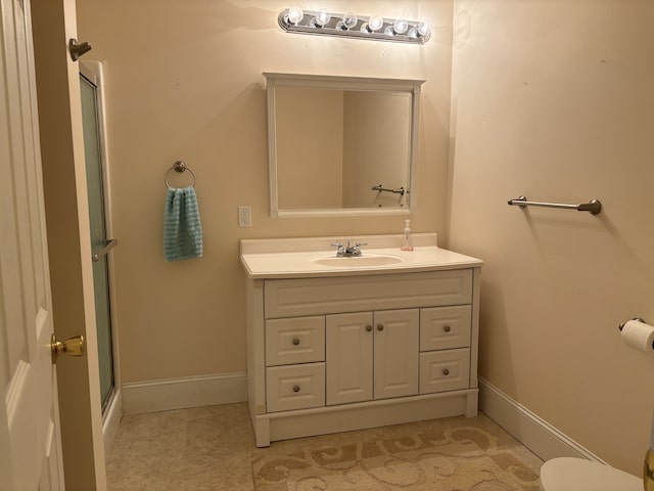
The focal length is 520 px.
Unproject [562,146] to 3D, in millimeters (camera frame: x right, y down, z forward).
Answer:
(932, -390, 2039)

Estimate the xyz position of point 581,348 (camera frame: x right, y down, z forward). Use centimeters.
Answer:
(99, 40, 199)

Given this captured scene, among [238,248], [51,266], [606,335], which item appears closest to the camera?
[51,266]

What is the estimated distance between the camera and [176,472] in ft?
7.02

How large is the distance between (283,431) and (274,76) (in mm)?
1697

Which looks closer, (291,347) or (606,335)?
(606,335)

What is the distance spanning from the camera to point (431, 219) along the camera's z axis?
294 centimetres

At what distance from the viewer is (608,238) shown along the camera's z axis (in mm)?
1833

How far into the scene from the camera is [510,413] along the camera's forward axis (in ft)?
7.95

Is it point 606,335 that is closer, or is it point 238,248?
point 606,335

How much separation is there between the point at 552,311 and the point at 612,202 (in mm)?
544

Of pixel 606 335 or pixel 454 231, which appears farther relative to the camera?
pixel 454 231

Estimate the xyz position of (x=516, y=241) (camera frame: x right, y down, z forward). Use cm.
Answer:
(86, -2, 234)

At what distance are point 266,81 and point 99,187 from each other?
3.11ft

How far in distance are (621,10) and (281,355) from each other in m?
1.84

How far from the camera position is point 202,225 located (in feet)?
8.57

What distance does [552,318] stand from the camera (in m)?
2.14

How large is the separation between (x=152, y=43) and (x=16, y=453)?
2.22 meters

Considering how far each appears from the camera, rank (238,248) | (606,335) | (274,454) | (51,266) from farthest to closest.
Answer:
(238,248) > (274,454) > (606,335) > (51,266)

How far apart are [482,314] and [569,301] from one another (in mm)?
646

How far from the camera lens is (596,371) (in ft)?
6.31

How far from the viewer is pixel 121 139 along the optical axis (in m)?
2.46

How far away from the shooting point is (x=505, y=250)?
2.42m
